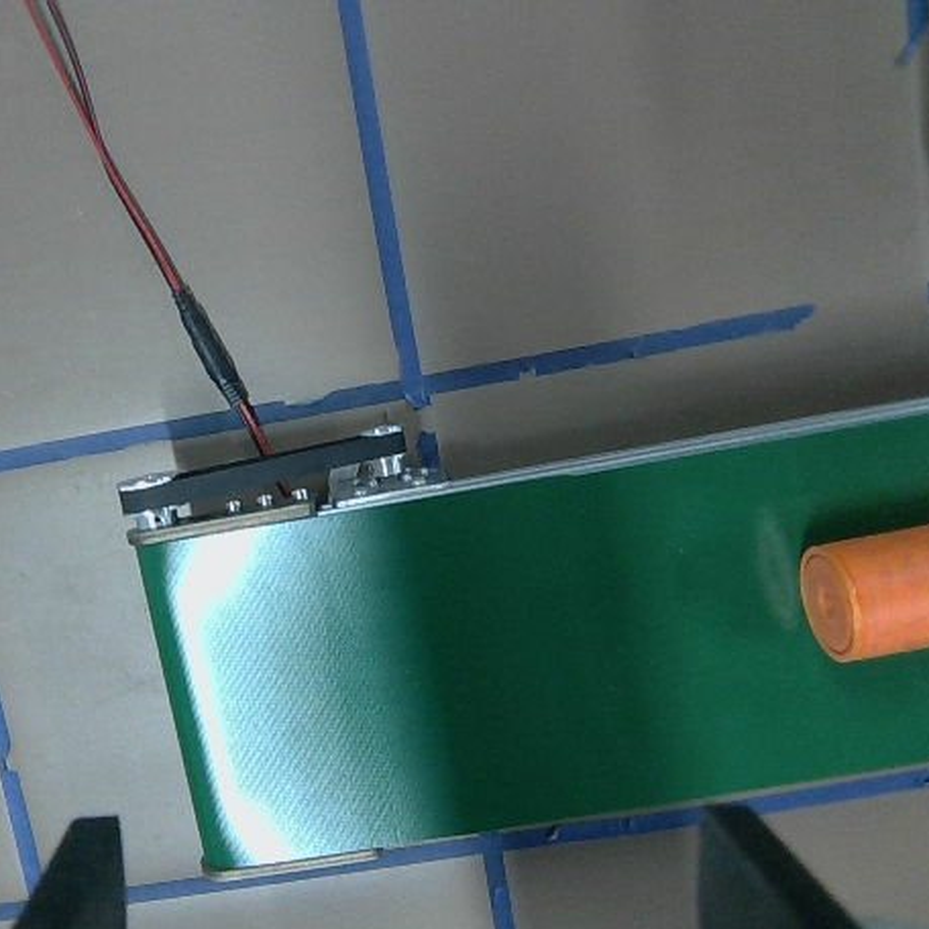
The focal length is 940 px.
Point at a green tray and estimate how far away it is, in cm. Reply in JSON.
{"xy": [561, 642], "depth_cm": 39.5}
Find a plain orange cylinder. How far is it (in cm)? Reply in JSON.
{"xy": [891, 591], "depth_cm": 35.9}
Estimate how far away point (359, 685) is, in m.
0.402
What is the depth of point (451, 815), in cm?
40.9
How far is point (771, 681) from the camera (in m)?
0.395
